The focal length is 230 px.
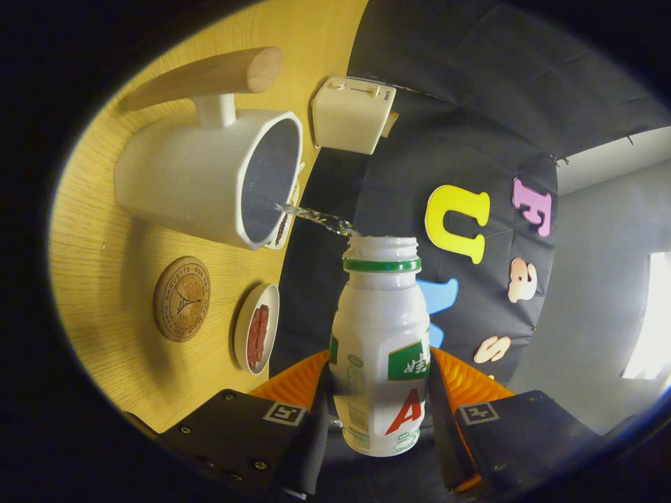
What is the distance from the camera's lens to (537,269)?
0.770 m

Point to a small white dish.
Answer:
(255,328)

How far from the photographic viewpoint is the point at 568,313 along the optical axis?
0.880 m

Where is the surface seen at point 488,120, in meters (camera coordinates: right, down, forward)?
(0.726, -0.804, 0.791)

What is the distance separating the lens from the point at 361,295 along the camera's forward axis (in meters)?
0.100

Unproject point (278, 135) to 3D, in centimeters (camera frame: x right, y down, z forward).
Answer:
(-3.5, -7.3, 11.0)

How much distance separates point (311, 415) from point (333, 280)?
26.35 inches

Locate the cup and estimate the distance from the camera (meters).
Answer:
[212,181], 0.076 meters

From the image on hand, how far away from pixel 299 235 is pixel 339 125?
417mm

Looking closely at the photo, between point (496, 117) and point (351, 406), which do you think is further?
point (496, 117)

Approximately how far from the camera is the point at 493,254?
0.769 metres

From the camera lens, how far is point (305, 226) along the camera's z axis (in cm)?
74.1

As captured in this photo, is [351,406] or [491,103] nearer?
[351,406]

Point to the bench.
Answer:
[114, 265]

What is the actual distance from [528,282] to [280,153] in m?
1.125

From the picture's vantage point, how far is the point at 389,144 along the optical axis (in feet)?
2.528

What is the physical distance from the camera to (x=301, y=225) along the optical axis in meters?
0.741

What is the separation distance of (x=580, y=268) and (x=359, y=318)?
1.896 metres

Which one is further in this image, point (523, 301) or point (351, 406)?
point (523, 301)

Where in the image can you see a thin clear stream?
(313, 218)

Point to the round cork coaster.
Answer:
[182,299]

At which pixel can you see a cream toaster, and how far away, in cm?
(351, 115), 37.9 cm

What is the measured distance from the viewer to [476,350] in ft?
2.409
